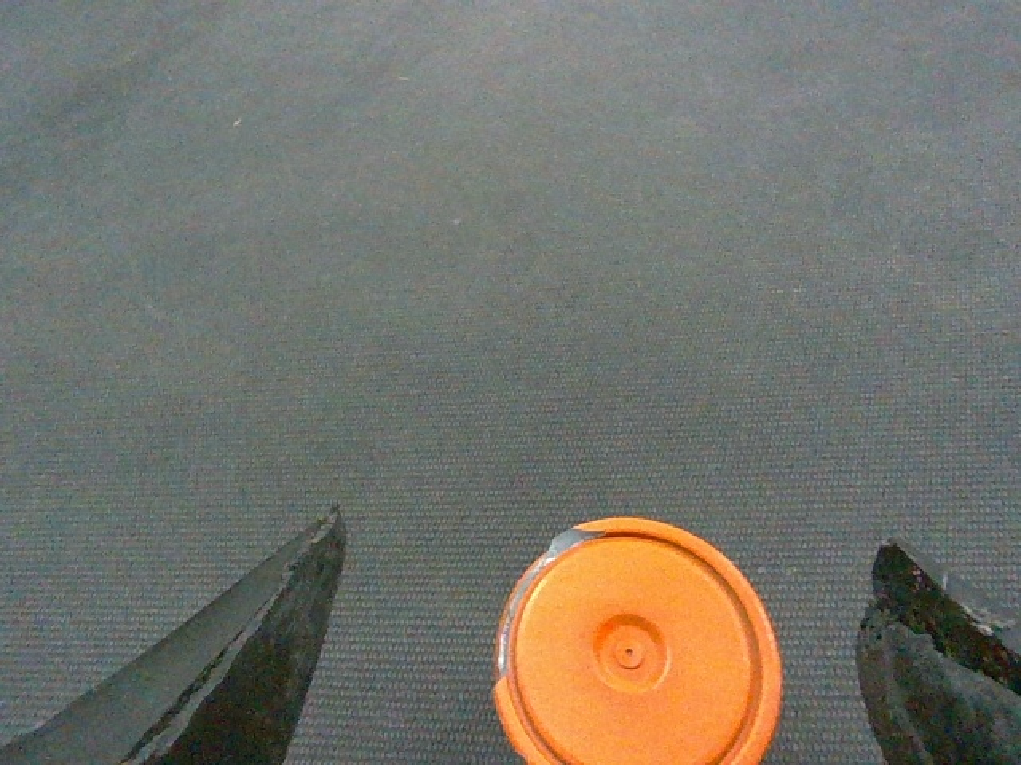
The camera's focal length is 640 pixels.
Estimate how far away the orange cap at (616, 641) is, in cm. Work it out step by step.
Actual size ≈ 4.3 cm
Edges: (498, 641), (776, 641)
Apparent size = 776 − 498 = 278 px
Depth = focal length × actual size ÷ apparent size = 640 × 4.3 ÷ 278 = 9.9 cm
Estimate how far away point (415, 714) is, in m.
0.17
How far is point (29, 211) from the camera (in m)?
0.36
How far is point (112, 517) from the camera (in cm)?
22.3
